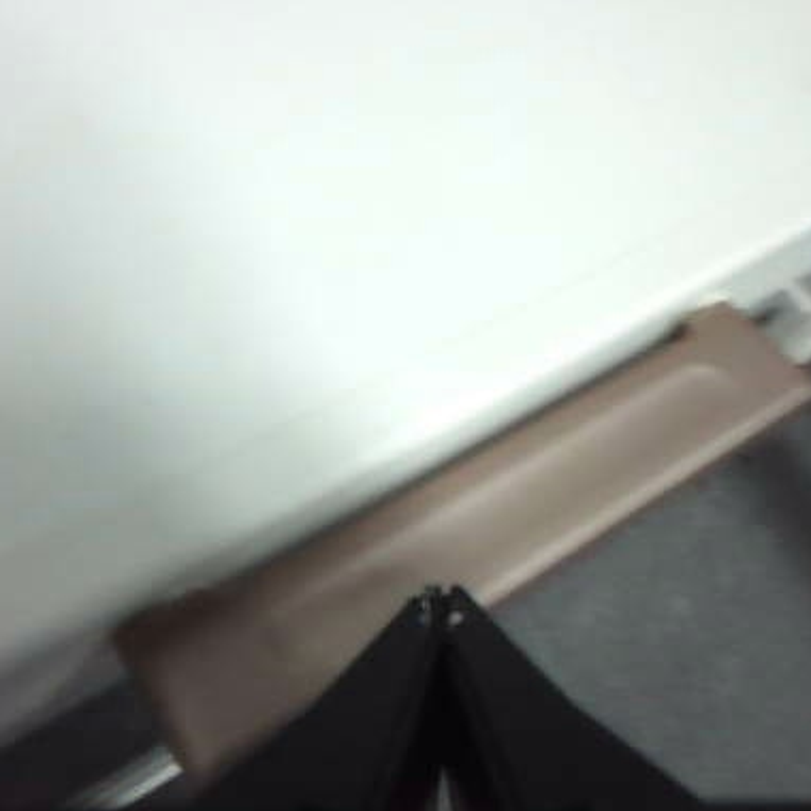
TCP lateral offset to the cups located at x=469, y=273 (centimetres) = Can't see any cups.
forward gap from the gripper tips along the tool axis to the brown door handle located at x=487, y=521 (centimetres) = 4.3
